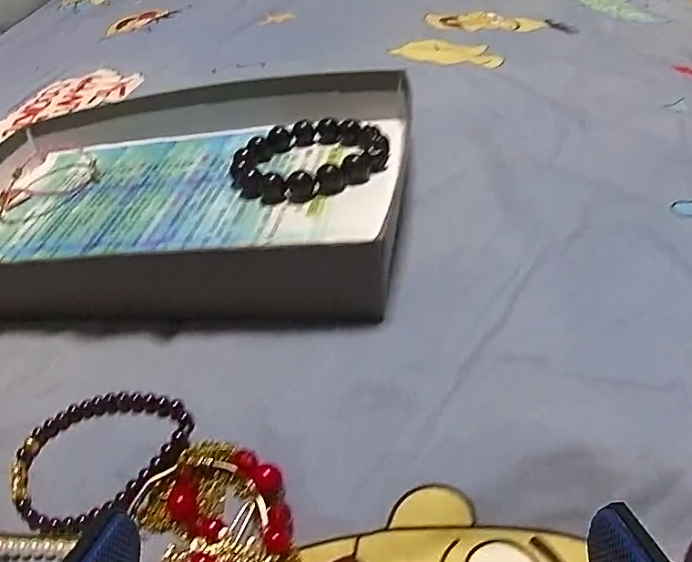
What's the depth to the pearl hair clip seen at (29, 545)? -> 15.0 centimeters from the camera.
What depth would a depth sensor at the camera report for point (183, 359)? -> Looks like 20.1 centimeters.
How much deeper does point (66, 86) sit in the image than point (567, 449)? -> That's about 36.2 centimeters.
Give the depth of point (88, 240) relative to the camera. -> I'd estimate 28.2 centimeters.
